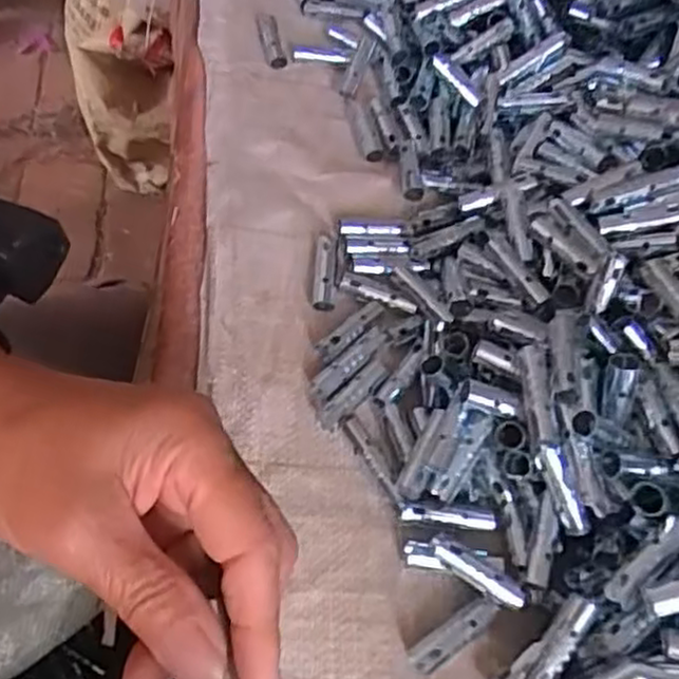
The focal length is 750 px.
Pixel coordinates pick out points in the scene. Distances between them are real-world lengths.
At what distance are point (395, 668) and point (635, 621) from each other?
0.297ft

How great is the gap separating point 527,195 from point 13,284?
0.258 m

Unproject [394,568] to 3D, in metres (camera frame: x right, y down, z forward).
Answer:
(0.021, 0.094, 0.329)

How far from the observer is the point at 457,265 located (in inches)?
14.88

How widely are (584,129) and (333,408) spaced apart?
19.5 centimetres

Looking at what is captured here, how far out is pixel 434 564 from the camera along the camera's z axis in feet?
1.055

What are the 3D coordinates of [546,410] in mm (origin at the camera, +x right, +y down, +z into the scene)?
(81, 27, 313)

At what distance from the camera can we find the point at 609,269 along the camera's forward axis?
331mm

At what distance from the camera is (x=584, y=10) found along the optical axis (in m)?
0.413

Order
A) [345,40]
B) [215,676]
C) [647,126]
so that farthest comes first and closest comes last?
[345,40], [647,126], [215,676]

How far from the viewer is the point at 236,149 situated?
0.396 meters

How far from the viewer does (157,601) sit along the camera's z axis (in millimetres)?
215

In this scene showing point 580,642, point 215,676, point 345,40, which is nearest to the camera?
point 215,676

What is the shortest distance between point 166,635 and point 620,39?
0.382m

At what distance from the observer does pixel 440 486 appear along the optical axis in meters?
0.331

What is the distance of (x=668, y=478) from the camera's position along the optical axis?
307 millimetres

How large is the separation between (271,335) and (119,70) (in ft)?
1.899

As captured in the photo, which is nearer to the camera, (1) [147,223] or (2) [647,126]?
(2) [647,126]

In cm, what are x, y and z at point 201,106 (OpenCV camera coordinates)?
(-7.9, -13.4, 41.0)

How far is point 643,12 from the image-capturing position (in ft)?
1.328

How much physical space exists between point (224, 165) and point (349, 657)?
0.782 ft

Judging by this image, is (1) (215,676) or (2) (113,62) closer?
(1) (215,676)

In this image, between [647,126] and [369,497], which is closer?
[369,497]
